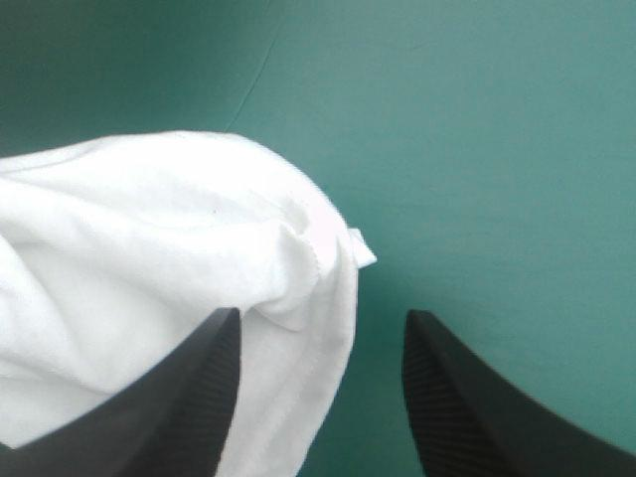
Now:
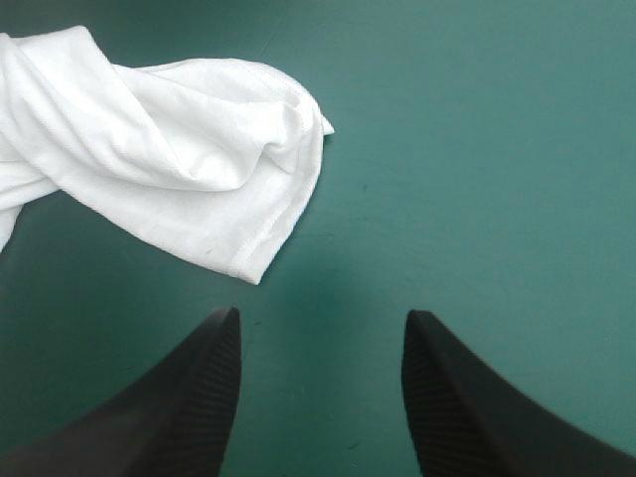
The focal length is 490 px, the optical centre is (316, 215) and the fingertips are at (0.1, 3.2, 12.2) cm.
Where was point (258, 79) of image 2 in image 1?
[232, 175]
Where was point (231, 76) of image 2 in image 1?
[179, 169]
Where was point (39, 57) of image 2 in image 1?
out of view
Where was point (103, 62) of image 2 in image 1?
out of view
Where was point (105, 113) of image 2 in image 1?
out of view
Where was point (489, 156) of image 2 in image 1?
out of view
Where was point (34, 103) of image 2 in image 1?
out of view
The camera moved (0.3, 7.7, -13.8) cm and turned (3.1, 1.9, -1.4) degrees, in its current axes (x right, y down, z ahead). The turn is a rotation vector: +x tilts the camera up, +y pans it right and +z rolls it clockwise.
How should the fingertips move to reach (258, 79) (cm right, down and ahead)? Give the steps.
Match in image 1: (232, 175)
Lens distortion: small
Without the rotation = (232, 175) rotated by (-3.1, -1.9, 1.4) degrees = (216, 199)
Disparity in y = 199 - 79 = 120 px
Pixels from centre = 199 - 215 = -16 px
Depth = (focal length * move down - pixels from centre * move ahead) / disparity = (490 * 7.7 - (-16) * (-13.8)) / 120 = (3773 - 220.8) / 120 = 3552.2 / 120 = 29.6 cm
Right of the camera = (x - centre x) * depth / focal length = (258 - 316) * 29.6 / 490 = -3.5 cm
Down from the camera = (y - centre y) * depth / focal length = (79 - 215) * 29.6 / 490 = -8.2 cm
From the fingertips = (right, down, depth) - fingertips = (-3.5, -8.2, 29.6) - (0.1, 3.2, 12.2) = (-3.6, -11.4, 17.4) cm
Between the fingers? no
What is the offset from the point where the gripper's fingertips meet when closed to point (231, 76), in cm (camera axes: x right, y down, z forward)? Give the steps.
Match in image 1: (179, 169)
Lens distortion: small
Without the rotation = (179, 169) rotated by (-3.1, -1.9, 1.4) degrees = (163, 192)
Disparity in y = 192 - 76 = 116 px
Pixels from centre = 192 - 215 = -23 px
Depth = (focal length * move down - pixels from centre * move ahead) / disparity = (490 * 7.7 - (-23) * (-13.8)) / 116 = (3773 - 317.4) / 116 = 3455.6 / 116 = 29.8 cm
Right of the camera = (x - centre x) * depth / focal length = (231 - 316) * 29.8 / 490 = -5.2 cm
Down from the camera = (y - centre y) * depth / focal length = (76 - 215) * 29.8 / 490 = -8.5 cm
From the fingertips = (right, down, depth) - fingertips = (-5.2, -8.5, 29.8) - (0.1, 3.2, 12.2) = (-5.3, -11.7, 17.6) cm
Between the fingers? no
